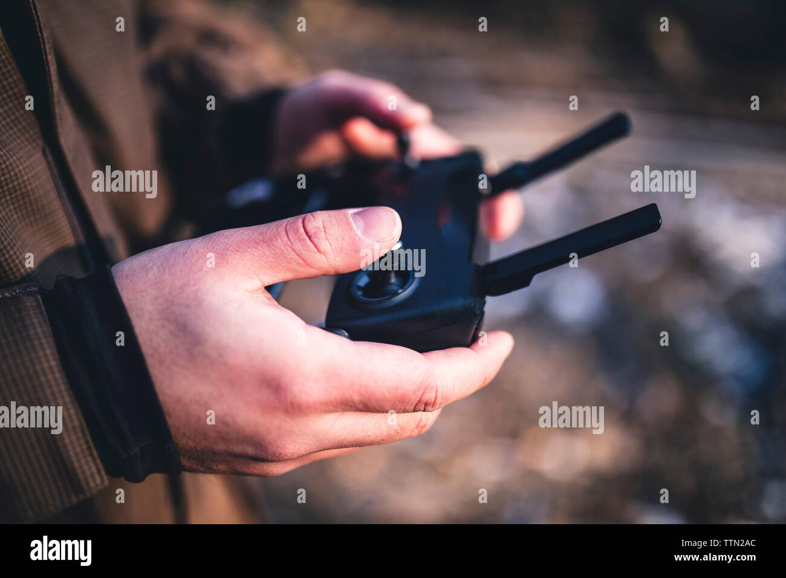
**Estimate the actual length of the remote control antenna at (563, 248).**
6.5 centimeters

